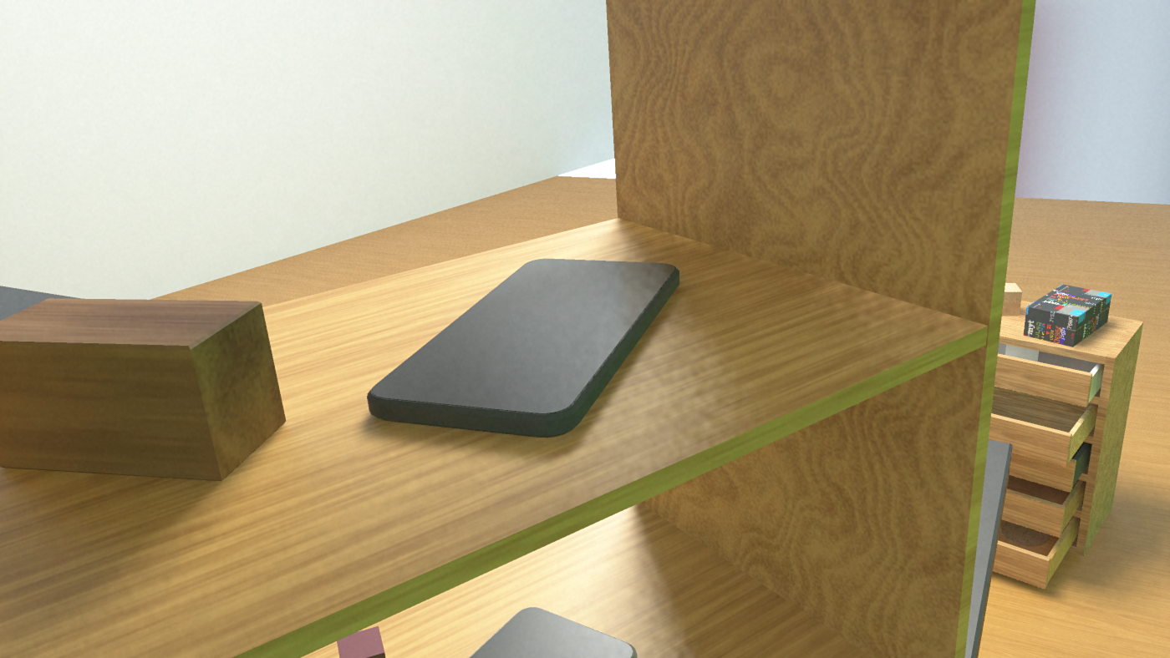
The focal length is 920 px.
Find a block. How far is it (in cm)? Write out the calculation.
Pixel: (136, 387)
Endpoints: (141, 475), (143, 300)
Span in the image = sqrt((143 - 141)^2 + (475 - 300)^2) = 175 px
Physical span ≈ 5.5 cm
Depth = focal length * physical span / span in the image = 920 * 5.5 / 175 = 28.9 cm
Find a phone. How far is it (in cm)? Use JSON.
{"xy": [529, 349], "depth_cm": 32.9}
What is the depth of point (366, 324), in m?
0.387
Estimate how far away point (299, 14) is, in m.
3.987
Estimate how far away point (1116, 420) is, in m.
1.805
